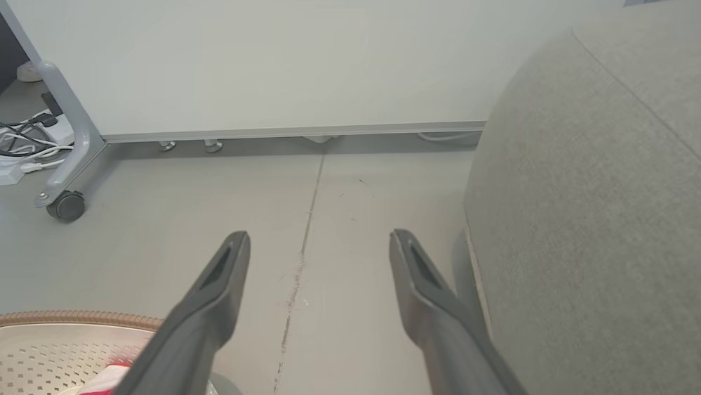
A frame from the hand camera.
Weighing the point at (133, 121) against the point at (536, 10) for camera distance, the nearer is the point at (536, 10).
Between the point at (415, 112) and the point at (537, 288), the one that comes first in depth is the point at (537, 288).
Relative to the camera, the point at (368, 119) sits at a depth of 65 cm.
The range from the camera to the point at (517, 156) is 28 cm.
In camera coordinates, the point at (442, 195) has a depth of 59 cm.
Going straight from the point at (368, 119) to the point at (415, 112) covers 9 cm.
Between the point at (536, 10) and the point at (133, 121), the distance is 71 cm.
